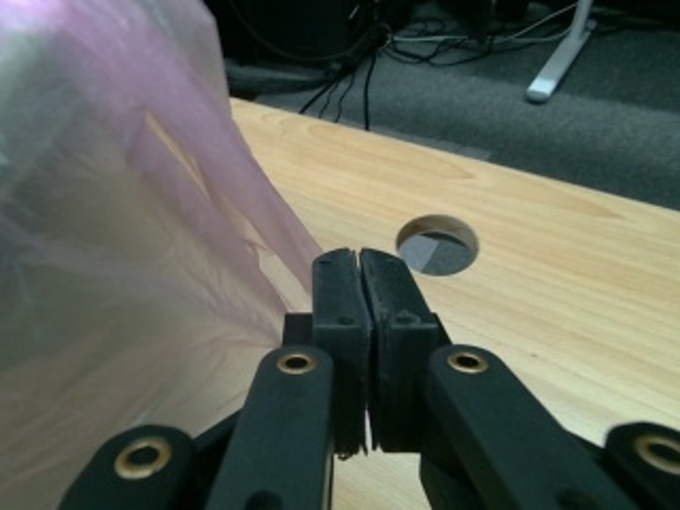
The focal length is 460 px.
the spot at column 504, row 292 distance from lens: 26cm
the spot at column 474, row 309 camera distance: 25cm
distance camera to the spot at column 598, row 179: 121cm
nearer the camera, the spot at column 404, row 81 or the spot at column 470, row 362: the spot at column 470, row 362
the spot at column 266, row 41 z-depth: 150cm
